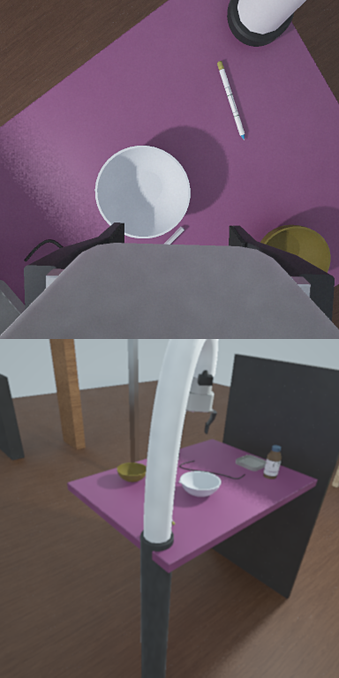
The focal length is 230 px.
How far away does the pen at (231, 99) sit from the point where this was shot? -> ~13.5 inches
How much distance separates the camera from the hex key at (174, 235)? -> ~14.6 inches
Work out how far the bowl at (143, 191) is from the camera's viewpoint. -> ~14.4 inches
